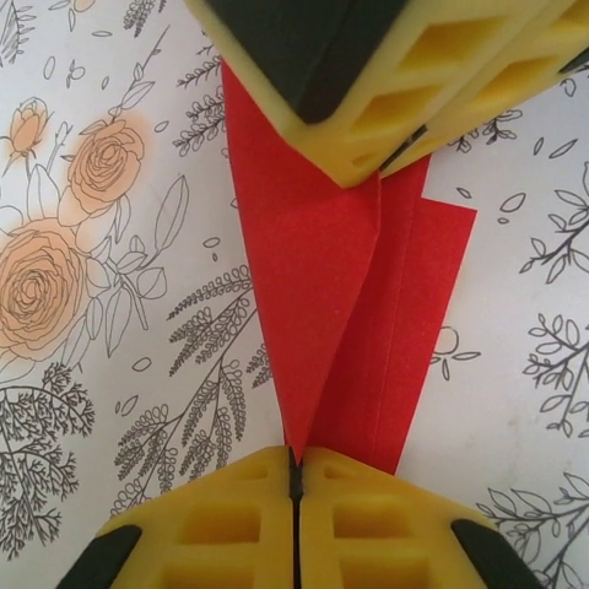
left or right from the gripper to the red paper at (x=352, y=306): Right
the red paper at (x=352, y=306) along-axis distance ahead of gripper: 15 millimeters
